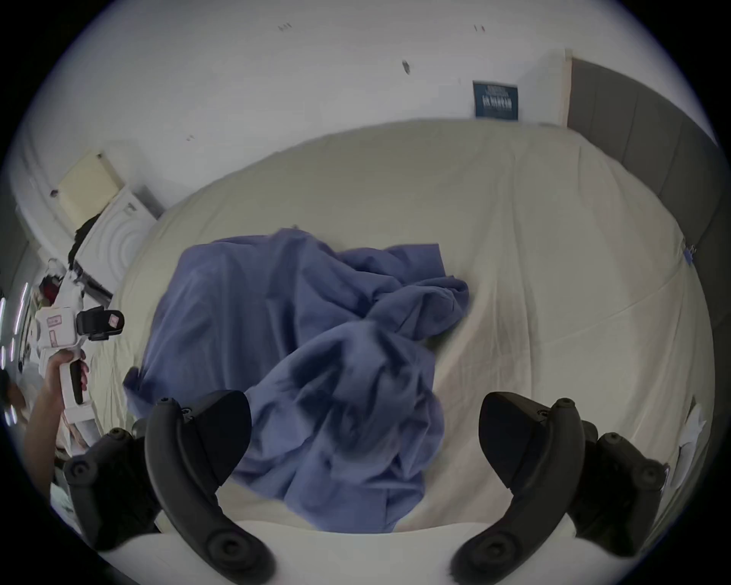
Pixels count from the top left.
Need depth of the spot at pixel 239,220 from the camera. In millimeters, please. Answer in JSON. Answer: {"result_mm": 413}
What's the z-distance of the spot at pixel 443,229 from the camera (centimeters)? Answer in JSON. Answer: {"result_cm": 25.2}
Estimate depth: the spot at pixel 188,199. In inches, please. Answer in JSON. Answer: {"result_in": 30.4}
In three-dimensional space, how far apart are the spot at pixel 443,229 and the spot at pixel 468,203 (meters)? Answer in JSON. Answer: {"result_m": 0.067}
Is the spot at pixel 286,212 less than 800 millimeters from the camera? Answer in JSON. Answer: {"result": true}
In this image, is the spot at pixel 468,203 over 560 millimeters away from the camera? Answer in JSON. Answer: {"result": false}
